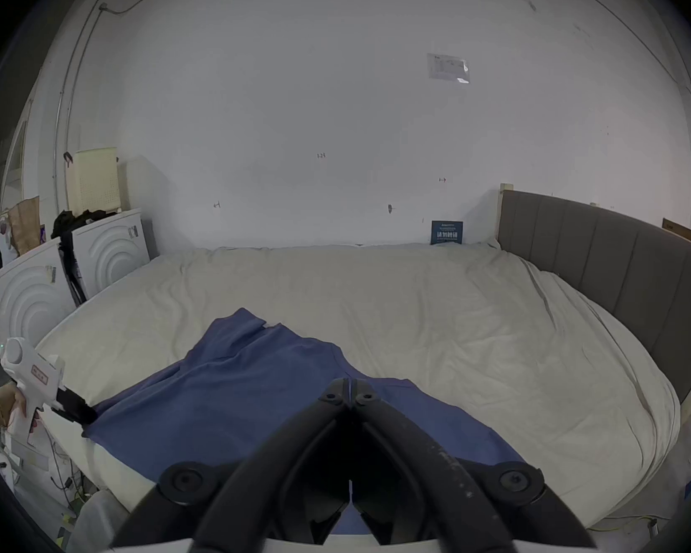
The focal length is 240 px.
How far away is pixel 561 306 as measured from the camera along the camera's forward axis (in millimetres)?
460

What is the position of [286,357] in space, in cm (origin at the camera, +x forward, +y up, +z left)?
(43.0, -15.5, 11.4)

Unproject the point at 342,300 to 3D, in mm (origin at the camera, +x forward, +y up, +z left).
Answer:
(634, -63, 8)

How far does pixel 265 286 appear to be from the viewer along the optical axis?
73.7cm

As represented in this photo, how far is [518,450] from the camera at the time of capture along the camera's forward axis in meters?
0.209

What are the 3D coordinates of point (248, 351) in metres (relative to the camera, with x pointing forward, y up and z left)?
(0.435, -0.148, 0.195)

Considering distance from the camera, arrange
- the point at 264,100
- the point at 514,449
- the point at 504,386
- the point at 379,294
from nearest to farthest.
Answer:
the point at 514,449, the point at 504,386, the point at 379,294, the point at 264,100

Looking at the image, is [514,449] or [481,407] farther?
[481,407]

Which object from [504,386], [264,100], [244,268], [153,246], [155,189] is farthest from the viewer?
[153,246]

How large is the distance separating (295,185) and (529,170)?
1.304m

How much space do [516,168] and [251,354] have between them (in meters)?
1.454

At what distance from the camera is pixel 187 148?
1101mm

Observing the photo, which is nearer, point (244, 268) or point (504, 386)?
point (504, 386)

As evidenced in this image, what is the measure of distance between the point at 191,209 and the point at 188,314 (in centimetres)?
99.6

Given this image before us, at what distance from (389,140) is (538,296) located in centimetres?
94.3

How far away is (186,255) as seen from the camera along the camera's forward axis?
3.717 feet

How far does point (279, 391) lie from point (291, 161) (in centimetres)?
109.7

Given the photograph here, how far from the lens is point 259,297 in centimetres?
66.8

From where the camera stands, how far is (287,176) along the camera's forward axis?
1.139 metres

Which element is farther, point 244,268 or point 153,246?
point 153,246

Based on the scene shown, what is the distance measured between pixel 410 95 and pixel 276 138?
0.713m

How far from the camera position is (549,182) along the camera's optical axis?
976mm

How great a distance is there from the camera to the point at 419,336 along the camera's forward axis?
467 millimetres
